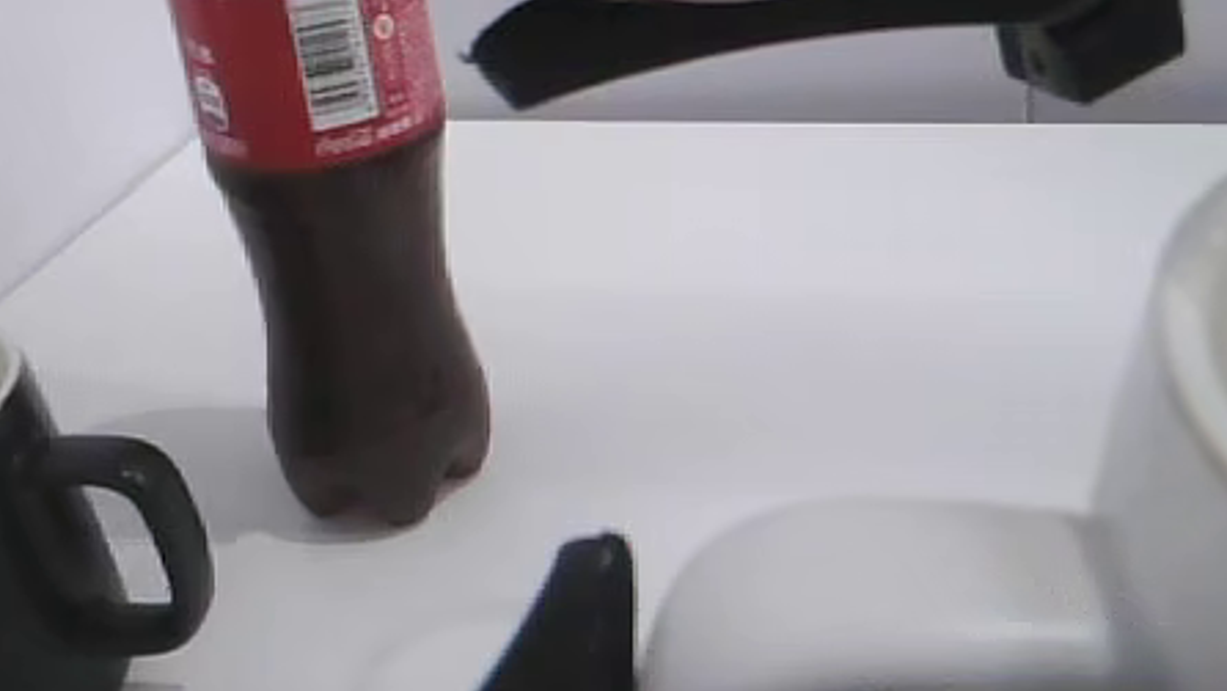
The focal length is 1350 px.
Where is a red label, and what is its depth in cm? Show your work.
Position in the image: (312, 75)
Edges: (189, 78), (439, 67)
Span in the image = √((439 − 189)² + (78 − 67)²) = 250 px
Real span ≈ 5.9 cm
Depth = focal length × real span / span in the image = 1350 × 5.9 / 250 = 31.9 cm
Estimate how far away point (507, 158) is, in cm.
59.6
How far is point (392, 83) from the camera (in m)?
0.323
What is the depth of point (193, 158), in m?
0.619
